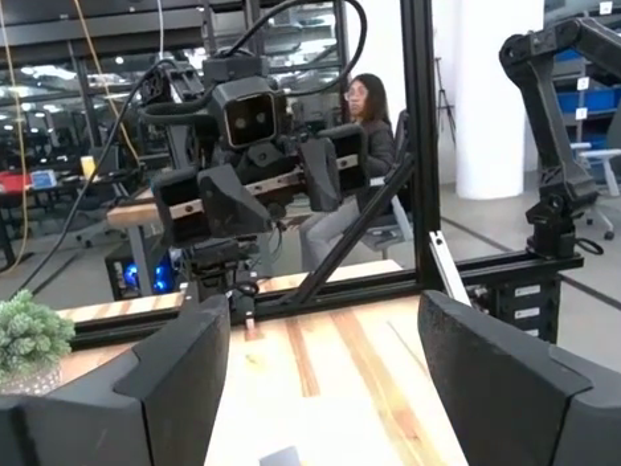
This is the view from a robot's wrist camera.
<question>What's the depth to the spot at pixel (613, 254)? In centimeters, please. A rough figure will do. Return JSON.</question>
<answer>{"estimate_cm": 311}</answer>
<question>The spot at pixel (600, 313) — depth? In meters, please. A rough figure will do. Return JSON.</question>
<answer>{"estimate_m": 2.36}</answer>
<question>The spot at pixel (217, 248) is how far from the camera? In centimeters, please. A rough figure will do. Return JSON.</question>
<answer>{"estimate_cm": 66}</answer>
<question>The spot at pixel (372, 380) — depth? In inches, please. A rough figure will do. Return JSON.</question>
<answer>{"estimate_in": 20}</answer>
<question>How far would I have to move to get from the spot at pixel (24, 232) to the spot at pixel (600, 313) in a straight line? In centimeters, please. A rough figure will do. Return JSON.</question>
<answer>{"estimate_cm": 487}</answer>
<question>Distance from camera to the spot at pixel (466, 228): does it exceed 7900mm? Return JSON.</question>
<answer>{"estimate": false}</answer>
